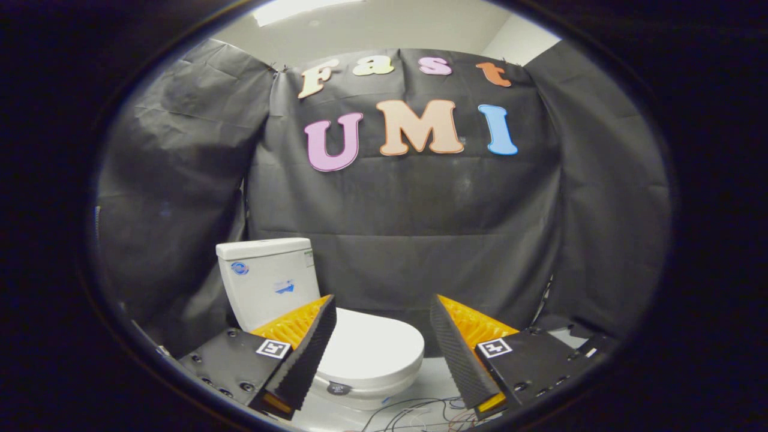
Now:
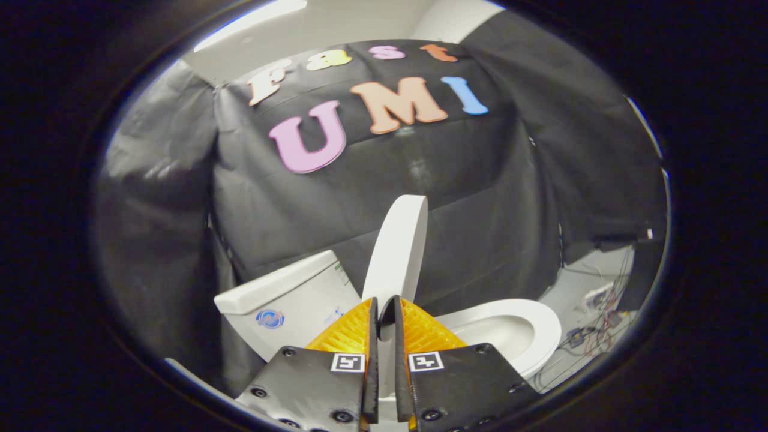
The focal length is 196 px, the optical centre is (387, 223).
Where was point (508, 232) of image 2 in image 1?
[476, 281]
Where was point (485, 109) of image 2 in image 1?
[513, 150]
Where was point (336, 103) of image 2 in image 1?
[360, 116]
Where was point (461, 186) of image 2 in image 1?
[446, 223]
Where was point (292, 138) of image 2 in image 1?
[319, 139]
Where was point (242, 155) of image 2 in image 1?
[281, 140]
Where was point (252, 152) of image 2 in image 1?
[289, 140]
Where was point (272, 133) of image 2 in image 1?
[306, 129]
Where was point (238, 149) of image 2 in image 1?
[279, 134]
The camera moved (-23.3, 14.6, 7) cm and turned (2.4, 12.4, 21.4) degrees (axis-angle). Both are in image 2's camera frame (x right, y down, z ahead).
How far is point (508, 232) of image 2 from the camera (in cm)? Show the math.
Match in image 1: (476, 281)
Lens distortion: too large to triangulate
Depth ≈ 75.8 cm
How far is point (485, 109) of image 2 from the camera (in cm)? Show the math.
Match in image 1: (513, 150)
Lens distortion: too large to triangulate
Depth ≈ 71.0 cm
